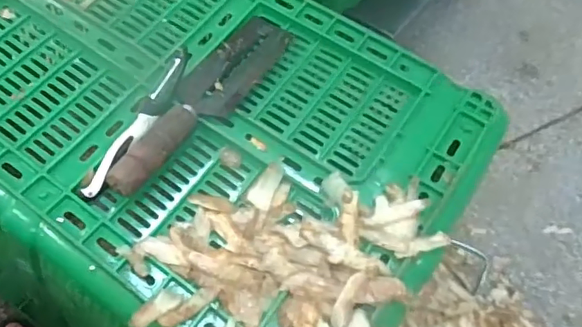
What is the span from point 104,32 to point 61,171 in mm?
164

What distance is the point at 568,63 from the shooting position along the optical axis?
1.085 meters

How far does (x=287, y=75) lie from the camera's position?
0.545m

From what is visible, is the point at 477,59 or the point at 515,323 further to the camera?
the point at 477,59

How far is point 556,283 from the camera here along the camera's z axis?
2.916 ft

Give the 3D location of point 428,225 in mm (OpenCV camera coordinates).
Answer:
(112, 52, 483)

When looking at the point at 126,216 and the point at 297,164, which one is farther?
the point at 297,164

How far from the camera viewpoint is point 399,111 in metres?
0.541

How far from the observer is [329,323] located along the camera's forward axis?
42.6 cm

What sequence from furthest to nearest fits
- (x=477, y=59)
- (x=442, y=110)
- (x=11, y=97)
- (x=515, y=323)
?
(x=477, y=59) → (x=515, y=323) → (x=442, y=110) → (x=11, y=97)

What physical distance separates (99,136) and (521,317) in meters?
0.665

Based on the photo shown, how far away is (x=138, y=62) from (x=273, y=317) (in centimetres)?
27.5

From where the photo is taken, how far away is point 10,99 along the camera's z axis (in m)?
0.480

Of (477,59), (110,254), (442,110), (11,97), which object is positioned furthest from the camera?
(477,59)

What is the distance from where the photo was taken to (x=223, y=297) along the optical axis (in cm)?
43.0

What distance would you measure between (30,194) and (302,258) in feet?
0.774

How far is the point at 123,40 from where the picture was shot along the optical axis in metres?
0.530

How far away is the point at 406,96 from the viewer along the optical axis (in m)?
0.549

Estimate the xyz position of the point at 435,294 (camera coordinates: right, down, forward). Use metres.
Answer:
(0.202, 0.188, 0.831)

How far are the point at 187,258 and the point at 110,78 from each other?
20.1cm

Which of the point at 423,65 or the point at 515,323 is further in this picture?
the point at 515,323

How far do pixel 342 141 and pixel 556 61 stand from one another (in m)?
0.729

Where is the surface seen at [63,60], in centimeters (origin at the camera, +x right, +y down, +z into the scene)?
(-22.8, -10.4, 51.1)
